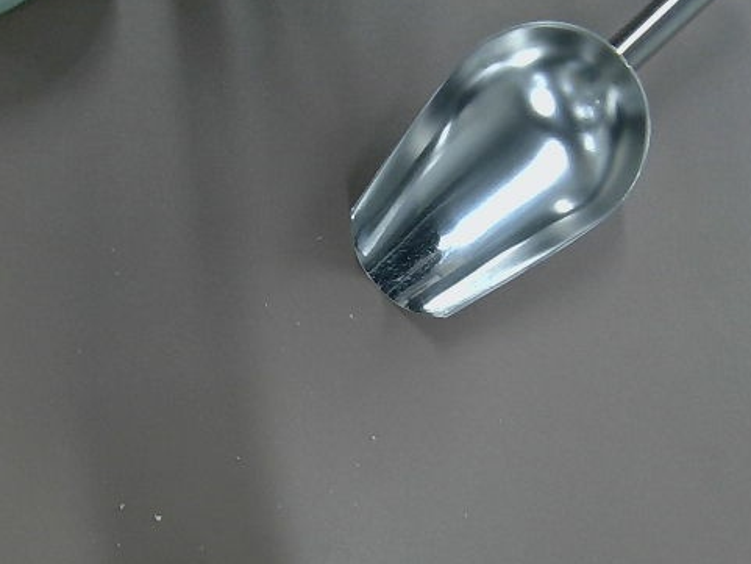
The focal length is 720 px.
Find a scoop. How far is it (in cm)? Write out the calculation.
Pixel: (506, 169)
Edges: (469, 58), (623, 197)
Apparent size = √((623 - 469)² + (197 - 58)²) = 207 px
True size ≈ 9.6 cm
Depth = focal length × true size / apparent size = 720 × 9.6 / 207 = 33.4 cm
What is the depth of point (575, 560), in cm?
37.2
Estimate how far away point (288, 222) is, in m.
0.369
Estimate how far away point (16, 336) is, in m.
0.371
